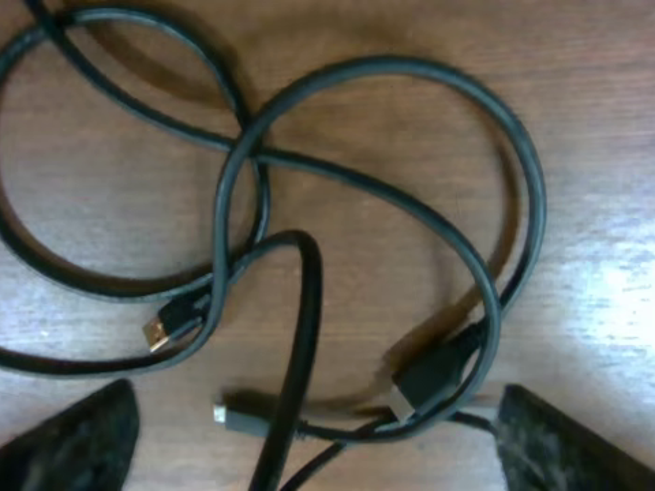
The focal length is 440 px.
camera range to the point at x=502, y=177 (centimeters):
16.4
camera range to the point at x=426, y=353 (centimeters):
19.0
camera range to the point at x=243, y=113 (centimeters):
16.0
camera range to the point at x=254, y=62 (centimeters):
15.6
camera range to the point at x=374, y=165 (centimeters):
16.6
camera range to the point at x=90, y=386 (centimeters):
21.7
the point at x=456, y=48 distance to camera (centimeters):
14.9
